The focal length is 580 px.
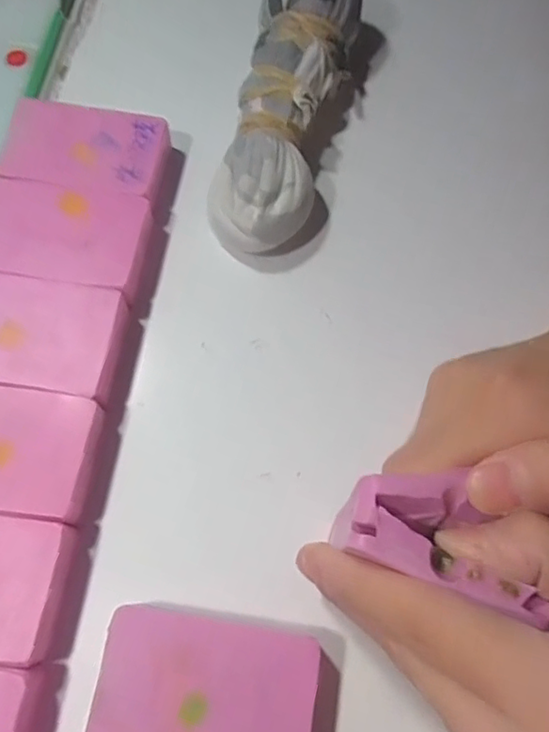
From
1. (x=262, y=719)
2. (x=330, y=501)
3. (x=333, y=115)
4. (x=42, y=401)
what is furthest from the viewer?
(x=333, y=115)

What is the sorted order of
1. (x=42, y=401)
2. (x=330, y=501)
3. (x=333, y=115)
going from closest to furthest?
(x=42, y=401), (x=330, y=501), (x=333, y=115)

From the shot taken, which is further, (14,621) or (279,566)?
(279,566)

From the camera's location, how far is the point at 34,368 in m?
0.219

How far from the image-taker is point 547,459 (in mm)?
152

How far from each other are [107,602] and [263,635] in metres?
0.058

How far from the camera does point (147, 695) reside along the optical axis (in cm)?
18.1

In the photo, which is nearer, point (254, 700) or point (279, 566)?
point (254, 700)

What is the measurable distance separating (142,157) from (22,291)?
0.079 meters

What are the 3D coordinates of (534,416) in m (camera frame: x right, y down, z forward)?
(0.072, 0.014, 0.159)

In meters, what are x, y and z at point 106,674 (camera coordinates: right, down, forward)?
(-0.052, 0.096, 0.182)

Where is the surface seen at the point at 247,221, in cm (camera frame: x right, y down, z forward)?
(-1.1, -6.0, 24.0)

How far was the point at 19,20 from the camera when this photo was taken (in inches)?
11.49

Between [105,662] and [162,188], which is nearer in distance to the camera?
[105,662]

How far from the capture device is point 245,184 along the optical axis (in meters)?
0.242

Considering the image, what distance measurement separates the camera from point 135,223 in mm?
244

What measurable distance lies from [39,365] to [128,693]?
0.386 ft

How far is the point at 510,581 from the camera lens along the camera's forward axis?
0.146 metres

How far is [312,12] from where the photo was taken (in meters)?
0.262

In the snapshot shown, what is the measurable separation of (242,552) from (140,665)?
54mm

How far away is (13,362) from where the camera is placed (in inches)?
8.62

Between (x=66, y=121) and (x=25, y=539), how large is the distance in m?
0.181

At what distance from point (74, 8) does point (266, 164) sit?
168 millimetres
